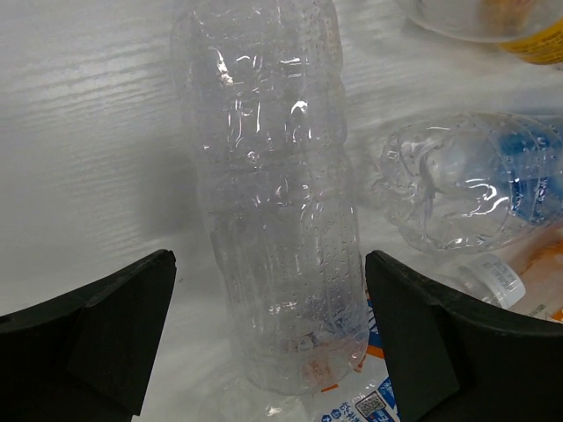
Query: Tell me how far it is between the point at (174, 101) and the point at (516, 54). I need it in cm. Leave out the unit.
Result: 15.5
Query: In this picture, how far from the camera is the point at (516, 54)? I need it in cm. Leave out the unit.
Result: 15.2
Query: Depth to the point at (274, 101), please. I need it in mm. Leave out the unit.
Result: 164
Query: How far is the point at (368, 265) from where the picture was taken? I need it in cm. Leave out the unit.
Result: 14.4
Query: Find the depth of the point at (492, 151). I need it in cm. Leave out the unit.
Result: 14.9
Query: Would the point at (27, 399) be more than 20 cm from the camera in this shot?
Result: no
